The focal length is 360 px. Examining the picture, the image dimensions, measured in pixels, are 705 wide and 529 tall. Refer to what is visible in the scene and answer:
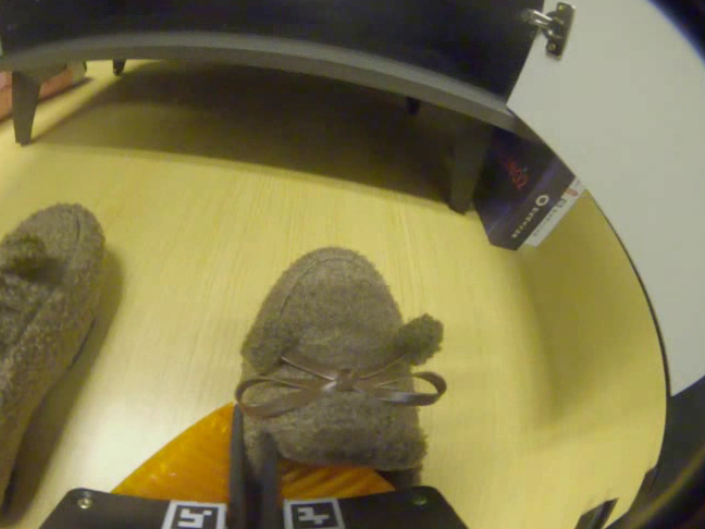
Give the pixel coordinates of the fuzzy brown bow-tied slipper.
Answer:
(336, 346)

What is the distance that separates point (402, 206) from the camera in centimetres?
29.8

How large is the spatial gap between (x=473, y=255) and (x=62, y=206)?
0.302m

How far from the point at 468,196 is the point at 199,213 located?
0.761 ft

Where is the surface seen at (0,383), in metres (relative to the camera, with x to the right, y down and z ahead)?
(-0.133, 0.057, 0.077)

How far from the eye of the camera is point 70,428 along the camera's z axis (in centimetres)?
11.8

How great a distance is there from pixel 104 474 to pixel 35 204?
0.776 ft

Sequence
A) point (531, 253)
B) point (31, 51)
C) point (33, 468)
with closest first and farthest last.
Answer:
point (33, 468), point (31, 51), point (531, 253)

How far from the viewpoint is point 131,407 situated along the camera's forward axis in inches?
5.48

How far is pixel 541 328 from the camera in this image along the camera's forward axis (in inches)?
10.34

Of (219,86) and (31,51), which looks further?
(219,86)

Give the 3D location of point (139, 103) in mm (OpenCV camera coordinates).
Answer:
(-226, -213, 304)

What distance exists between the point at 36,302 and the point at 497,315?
0.959 feet

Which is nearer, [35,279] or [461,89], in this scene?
[35,279]

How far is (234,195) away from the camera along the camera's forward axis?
0.823 ft

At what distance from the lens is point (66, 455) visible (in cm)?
10.8

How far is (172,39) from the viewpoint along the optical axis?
174mm

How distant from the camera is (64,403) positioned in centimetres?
12.4
